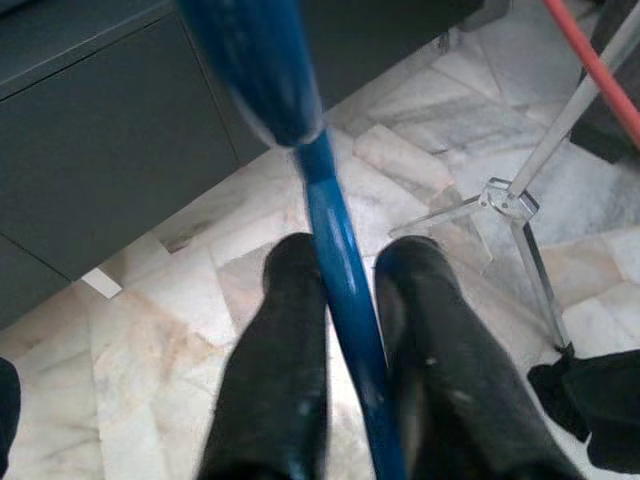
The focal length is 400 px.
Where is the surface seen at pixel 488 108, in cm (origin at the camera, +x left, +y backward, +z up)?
(-45.4, -107.7, 35.5)

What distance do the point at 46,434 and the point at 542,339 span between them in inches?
38.15

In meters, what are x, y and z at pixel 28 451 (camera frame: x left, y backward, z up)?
(0.548, -0.751, -0.398)

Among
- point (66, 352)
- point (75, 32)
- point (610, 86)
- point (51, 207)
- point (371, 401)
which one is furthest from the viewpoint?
point (66, 352)

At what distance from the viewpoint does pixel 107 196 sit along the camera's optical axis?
2.092 ft

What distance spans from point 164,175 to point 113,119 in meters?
0.133

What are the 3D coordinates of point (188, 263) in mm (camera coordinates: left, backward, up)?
(307, -935, -55)

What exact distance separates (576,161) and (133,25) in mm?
972

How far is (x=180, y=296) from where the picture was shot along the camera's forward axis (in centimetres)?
89.4

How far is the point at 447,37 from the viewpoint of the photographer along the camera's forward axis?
1246mm

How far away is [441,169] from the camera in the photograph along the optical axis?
994 millimetres

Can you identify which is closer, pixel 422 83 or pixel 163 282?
pixel 163 282

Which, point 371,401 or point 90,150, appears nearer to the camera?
point 371,401

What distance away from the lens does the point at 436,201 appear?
37.28 inches

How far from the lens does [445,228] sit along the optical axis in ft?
2.978

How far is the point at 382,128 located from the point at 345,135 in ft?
0.333

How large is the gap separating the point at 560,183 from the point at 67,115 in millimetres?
987

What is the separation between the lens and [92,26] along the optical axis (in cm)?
50.4

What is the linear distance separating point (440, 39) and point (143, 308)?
1.150 meters

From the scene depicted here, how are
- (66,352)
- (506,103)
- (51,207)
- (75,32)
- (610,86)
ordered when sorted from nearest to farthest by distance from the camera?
(610,86) < (75,32) < (51,207) < (66,352) < (506,103)

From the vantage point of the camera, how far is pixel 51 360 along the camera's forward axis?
2.775 ft

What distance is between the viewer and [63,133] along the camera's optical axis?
53.5 cm

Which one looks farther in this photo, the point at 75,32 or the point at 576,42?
the point at 75,32
